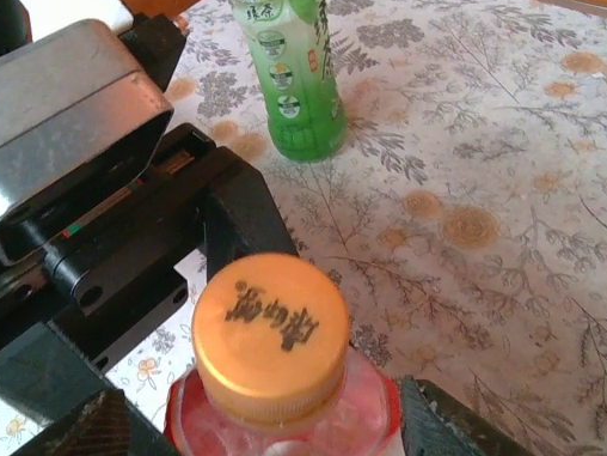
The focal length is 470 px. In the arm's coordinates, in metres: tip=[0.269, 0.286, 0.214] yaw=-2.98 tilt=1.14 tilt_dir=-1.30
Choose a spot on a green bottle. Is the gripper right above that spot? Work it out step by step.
Green bottle: at (288, 55)
Where the gripper would land: (263, 405)
Gap right in the picture: about 0.004 m
Gap up in the picture: about 0.277 m
Picture right, in the arm's axes = (cos(yaw), sin(yaw)) = (cos(-2.98), sin(-2.98)) = (-0.987, -0.161)
Picture up, in the arm's axes = (-sin(yaw), cos(yaw)) = (0.161, -0.987)
Move = gap right * picture right + gap up * picture up = 0.004 * (-0.987, -0.161) + 0.277 * (0.161, -0.987) = (0.041, -0.274) m
Goal = tip + move = (0.269, 0.286) + (0.041, -0.274) = (0.310, 0.012) m
Distance to move = sqrt(0.041^2 + (-0.274)^2) = 0.277 m
Lined up (within 0.02 m)? 0.277 >= 0.02, so no
